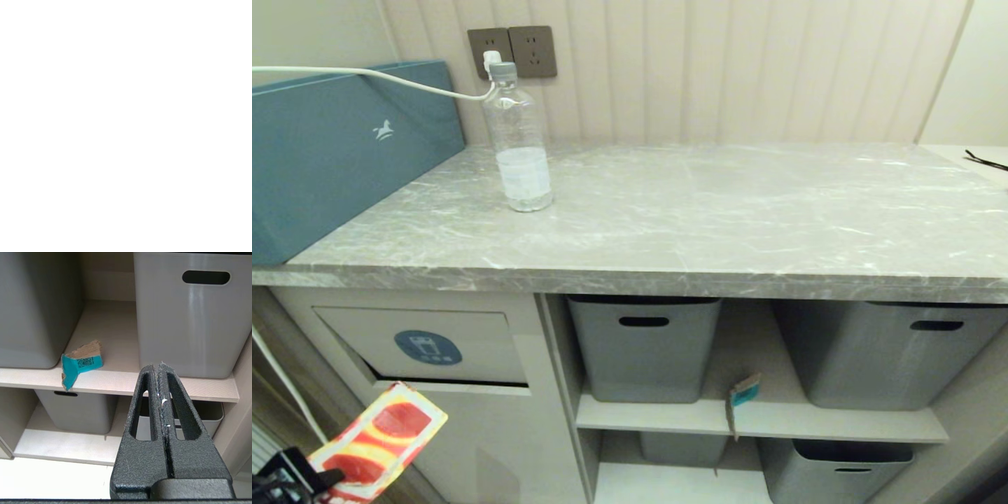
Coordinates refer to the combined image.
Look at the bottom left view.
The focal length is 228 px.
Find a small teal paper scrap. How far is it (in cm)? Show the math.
Position in the image: (81, 364)
Edges: (62, 374), (101, 356)
Apparent size = sqrt((101 - 62)^2 + (374 - 356)^2) = 43 px
Physical size ≈ 11.1 cm
Distance = focal length * physical size / apparent size = 228 * 11.1 / 43 = 58.9 cm
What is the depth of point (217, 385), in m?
0.55
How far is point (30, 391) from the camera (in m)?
0.94
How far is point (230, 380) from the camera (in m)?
0.56
